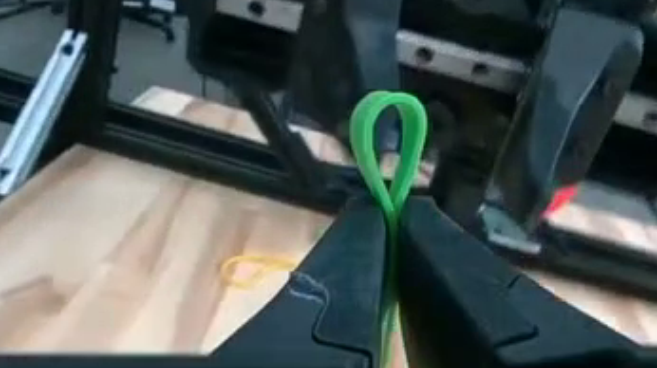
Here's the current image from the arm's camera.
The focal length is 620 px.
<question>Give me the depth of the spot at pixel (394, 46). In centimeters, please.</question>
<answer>17.2 cm</answer>
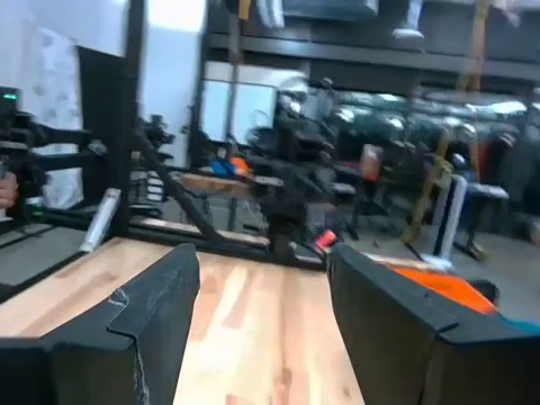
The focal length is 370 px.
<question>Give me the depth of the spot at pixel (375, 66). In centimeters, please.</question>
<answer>421.3 cm</answer>
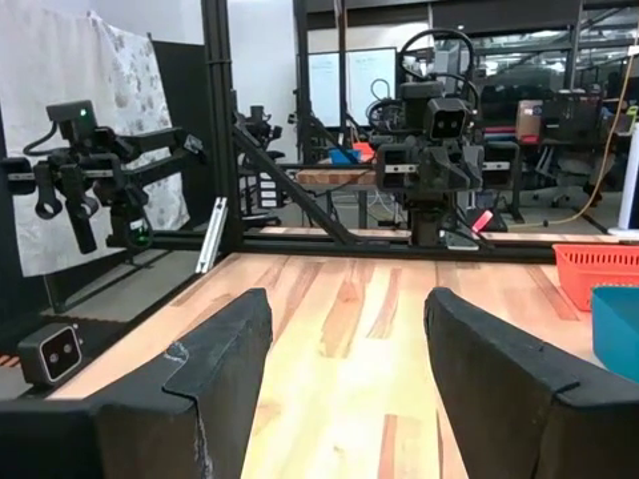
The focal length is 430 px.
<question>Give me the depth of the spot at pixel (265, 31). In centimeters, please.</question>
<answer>336.0 cm</answer>
